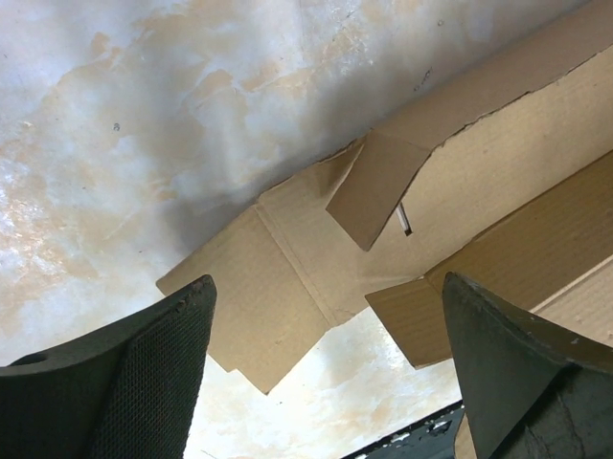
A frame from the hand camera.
| end effector to the box at (481,145) axial (mm) | 77 |
| required lateral move for the box at (481,145) | right |
